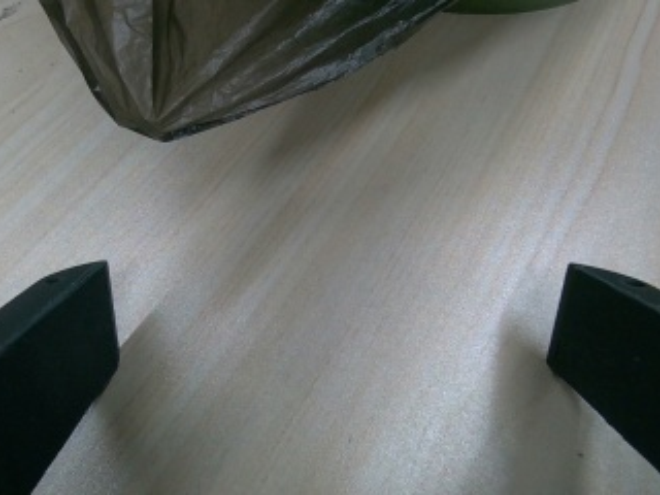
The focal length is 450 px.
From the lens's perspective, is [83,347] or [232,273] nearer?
[83,347]

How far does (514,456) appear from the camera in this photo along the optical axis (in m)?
0.093

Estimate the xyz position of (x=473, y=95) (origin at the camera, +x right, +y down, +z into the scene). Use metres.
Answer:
(0.042, -0.045, 0.136)

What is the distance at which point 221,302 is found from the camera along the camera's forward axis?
0.102 m

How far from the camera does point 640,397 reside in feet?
0.238

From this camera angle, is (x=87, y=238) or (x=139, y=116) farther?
(x=87, y=238)

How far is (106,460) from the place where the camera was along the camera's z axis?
8.6cm

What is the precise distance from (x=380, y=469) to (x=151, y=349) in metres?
0.054

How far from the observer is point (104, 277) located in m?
0.077

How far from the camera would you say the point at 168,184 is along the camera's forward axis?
0.115 metres

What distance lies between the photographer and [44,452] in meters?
0.060

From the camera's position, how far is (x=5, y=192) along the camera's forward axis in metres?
0.110

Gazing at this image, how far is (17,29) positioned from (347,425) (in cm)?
15.7

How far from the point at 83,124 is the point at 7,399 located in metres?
0.093

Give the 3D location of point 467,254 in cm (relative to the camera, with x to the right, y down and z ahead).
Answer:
(3.3, 0.2, 11.2)
